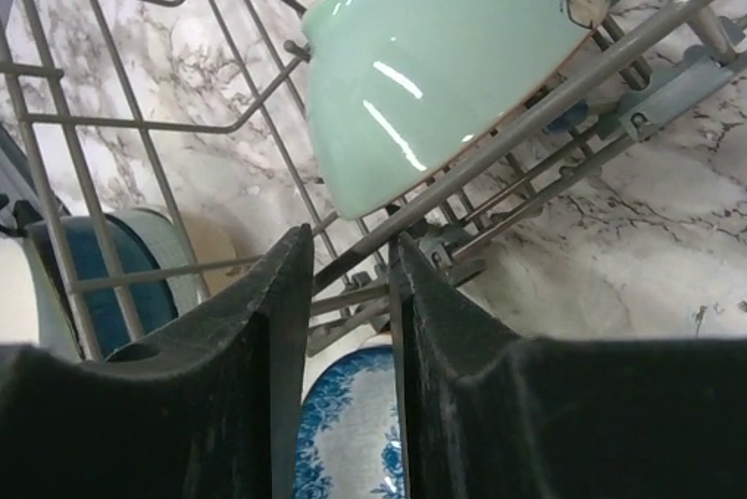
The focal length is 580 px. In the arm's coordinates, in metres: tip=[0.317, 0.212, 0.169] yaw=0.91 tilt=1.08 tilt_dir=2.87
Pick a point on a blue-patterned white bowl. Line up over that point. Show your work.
Blue-patterned white bowl: pixel (347, 455)
Going straight down, the gripper lands at: (553, 228)
Gap right in the image ≈ -0.076 m
Gap up in the image ≈ -0.101 m
Image right, in the arm's axes = (cos(yaw), sin(yaw)) = (cos(0.91), sin(0.91)) = (0.614, 0.790)
Image up, in the arm's axes = (-sin(yaw), cos(yaw)) = (-0.790, 0.614)
Move = gap right * image right + gap up * image up = -0.076 * (0.614, 0.790) + (-0.101) * (-0.790, 0.614) = (0.033, -0.122) m
New position = tip + move = (0.317, 0.212) + (0.033, -0.122) = (0.350, 0.090) m
Length of the move = sqrt(0.033^2 + (-0.122)^2) = 0.126 m
Lined up before moving (within 0.02 m)? 0.126 >= 0.02, so no
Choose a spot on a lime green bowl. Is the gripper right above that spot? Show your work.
Lime green bowl: pixel (433, 39)
Going straight down, the gripper lands at: (553, 228)
Gap right in the image ≈ 0.016 m, ignoring height (the point only appears left of the landing spot because of the viewpoint)
Gap up in the image ≈ 0.056 m
Image right, in the arm's axes = (cos(yaw), sin(yaw)) = (cos(0.91), sin(0.91)) = (0.614, 0.790)
Image up, in the arm's axes = (-sin(yaw), cos(yaw)) = (-0.790, 0.614)
Move = gap right * image right + gap up * image up = 0.016 * (0.614, 0.790) + 0.056 * (-0.790, 0.614) = (-0.034, 0.047) m
New position = tip + move = (0.317, 0.212) + (-0.034, 0.047) = (0.283, 0.259) m
Length of the move = sqrt((-0.034)^2 + 0.047^2) = 0.058 m
Lined up (within 0.02 m)? 0.058 >= 0.02, so no
